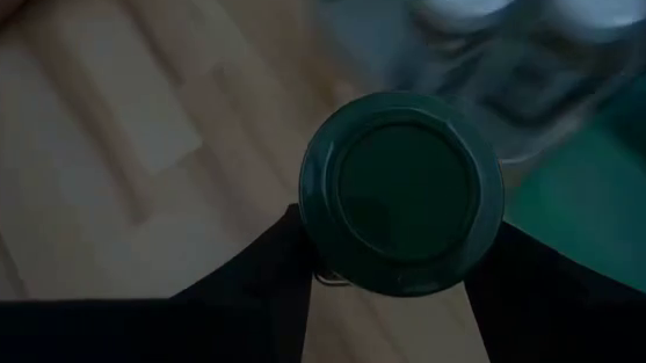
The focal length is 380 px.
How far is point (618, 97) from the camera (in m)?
0.260
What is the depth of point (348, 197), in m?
0.077
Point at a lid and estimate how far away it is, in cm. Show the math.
Location: (403, 191)
Edge pixels: (300, 190), (503, 198)
Apparent size = √((503 - 300)² + (198 - 190)²) = 203 px
Real size ≈ 4.4 cm
Depth = focal length × real size / apparent size = 380 × 4.4 / 203 = 8.2 cm
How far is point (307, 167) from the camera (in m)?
0.081
